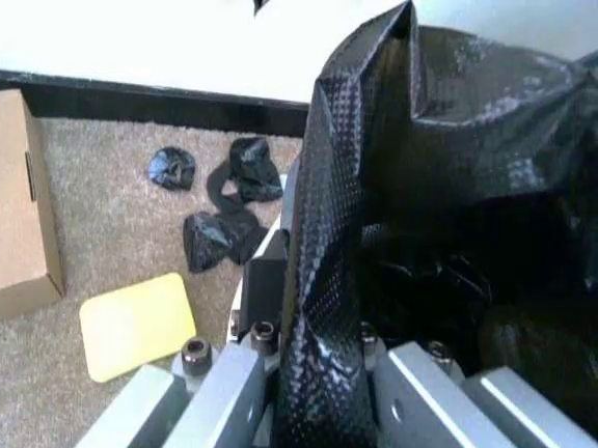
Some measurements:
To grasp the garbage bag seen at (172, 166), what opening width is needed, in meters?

0.059 m

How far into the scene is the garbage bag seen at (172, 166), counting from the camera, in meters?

0.469 m

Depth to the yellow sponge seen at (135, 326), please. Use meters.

0.366 m

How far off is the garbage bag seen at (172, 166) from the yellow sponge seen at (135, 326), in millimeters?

182 mm

